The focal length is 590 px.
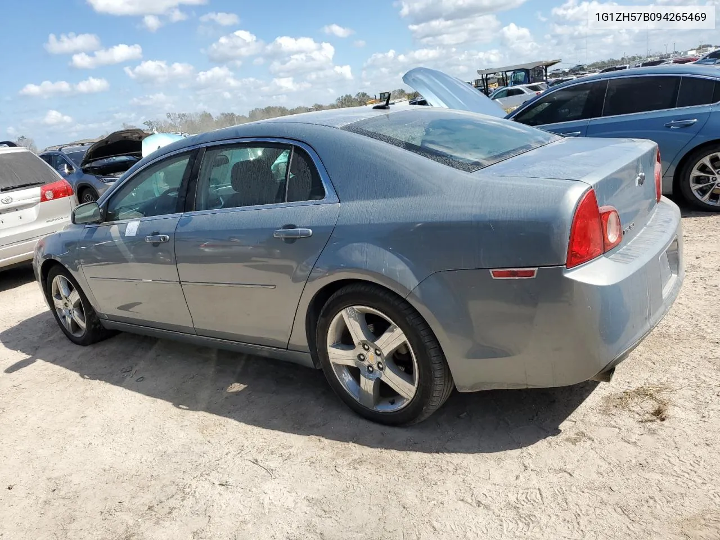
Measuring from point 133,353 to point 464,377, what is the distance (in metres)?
3.01

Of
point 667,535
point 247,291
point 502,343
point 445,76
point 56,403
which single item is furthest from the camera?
point 445,76

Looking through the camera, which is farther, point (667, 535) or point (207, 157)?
point (207, 157)

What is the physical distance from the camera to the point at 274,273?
3129 millimetres

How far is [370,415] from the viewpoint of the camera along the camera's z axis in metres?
3.06

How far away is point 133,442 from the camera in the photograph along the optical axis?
3.29m

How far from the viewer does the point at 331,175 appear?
2982 mm

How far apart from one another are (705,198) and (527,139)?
385 cm

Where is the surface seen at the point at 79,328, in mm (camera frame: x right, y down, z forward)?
(-2344, 491, 4910)

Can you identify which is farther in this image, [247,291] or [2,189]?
[2,189]

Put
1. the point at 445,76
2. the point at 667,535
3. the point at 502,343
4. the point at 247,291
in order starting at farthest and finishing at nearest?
the point at 445,76, the point at 247,291, the point at 502,343, the point at 667,535

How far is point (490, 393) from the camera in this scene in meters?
3.23

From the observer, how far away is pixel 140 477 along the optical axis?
2.95 meters

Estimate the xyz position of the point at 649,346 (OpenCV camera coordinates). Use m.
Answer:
(1.71, 0.45, 3.46)

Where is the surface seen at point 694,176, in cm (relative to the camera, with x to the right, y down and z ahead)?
(350, -98, 615)

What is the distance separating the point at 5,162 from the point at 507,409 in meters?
6.84

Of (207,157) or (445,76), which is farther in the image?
(445,76)

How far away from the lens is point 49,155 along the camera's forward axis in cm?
1336

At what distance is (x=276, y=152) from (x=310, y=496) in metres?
1.80

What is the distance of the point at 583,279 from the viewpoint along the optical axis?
2307 millimetres

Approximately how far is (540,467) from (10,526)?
2437 mm

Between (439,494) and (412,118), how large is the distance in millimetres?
2014

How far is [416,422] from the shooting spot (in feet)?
9.60
